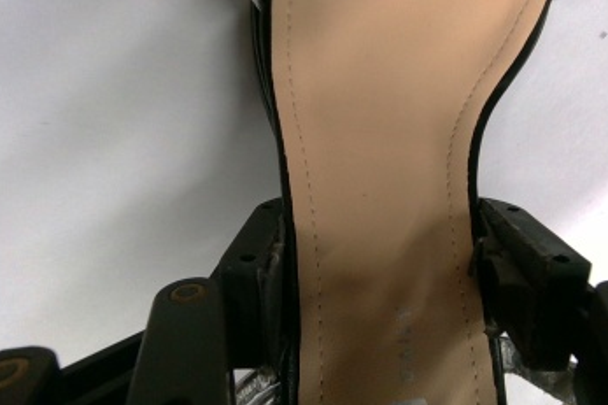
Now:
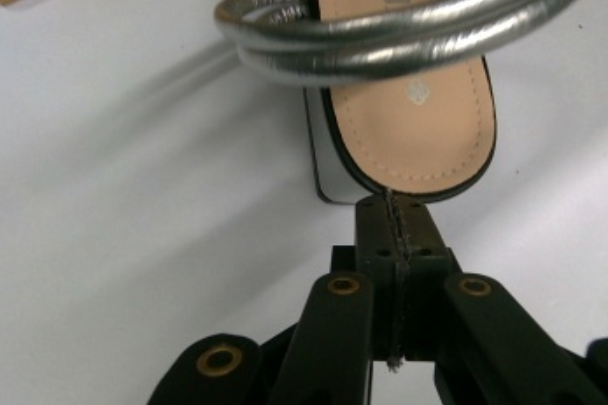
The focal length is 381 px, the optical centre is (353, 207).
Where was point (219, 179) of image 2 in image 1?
[131, 281]
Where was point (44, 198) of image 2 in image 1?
out of view
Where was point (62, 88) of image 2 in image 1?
out of view
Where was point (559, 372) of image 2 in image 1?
on the gripper
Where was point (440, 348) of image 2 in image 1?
on the gripper
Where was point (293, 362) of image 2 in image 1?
on the gripper
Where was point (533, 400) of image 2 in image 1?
on the gripper
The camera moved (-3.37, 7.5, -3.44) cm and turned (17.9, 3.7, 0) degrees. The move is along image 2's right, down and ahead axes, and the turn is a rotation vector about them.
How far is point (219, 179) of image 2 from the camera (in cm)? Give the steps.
Match in image 1: (131, 281)
Lens distortion: small
Without the rotation = (131, 281) rotated by (-17.9, -3.7, 0) degrees = (66, 424)
Shift in y = 424 - 179 = 245 px
Pixels from centre = 424 - 207 = 217 px
Depth = (focal length * move down - pixels from centre * move ahead) / shift = (381 * 7.5 - 217 * (-3.44)) / 245 = (2857.5 - (-746.48)) / 245 = 3603.98 / 245 = 14.7 cm
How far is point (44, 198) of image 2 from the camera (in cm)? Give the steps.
Match in image 1: out of view, so can't triangulate
Depth: about 13.4 cm
